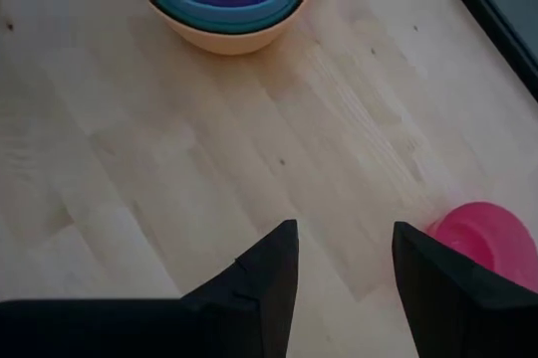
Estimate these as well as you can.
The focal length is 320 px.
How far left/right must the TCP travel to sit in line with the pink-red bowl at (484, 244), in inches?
The left/right displacement of the pink-red bowl at (484, 244) relative to the tool tip is 6.8 inches right.
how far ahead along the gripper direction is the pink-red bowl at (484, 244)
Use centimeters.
The along-axis distance from the fingertips to the pink-red bowl at (484, 244) works out to 19.5 centimeters.
